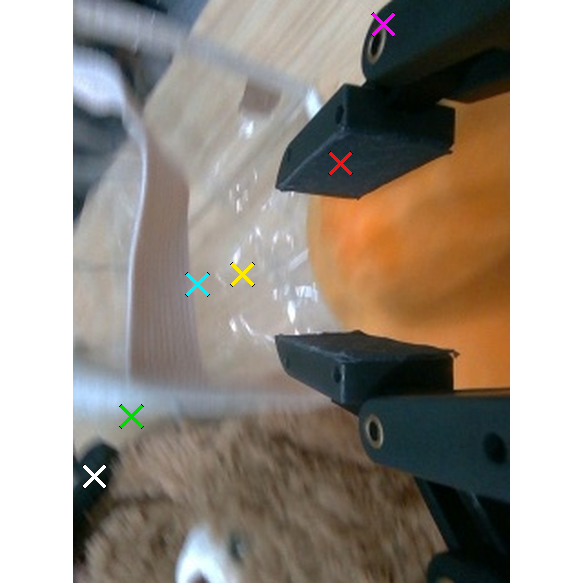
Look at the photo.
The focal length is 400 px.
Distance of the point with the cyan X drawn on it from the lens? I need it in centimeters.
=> 35.2cm.
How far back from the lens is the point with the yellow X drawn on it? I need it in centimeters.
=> 31.6cm.
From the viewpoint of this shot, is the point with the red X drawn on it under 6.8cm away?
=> No.
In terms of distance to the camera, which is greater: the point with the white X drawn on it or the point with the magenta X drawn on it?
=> The point with the white X drawn on it.
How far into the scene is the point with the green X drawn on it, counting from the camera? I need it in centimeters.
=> 40.9cm.
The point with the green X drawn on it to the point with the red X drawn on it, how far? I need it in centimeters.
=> 40.1cm.
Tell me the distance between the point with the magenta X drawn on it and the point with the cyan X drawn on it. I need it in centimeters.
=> 30.4cm.
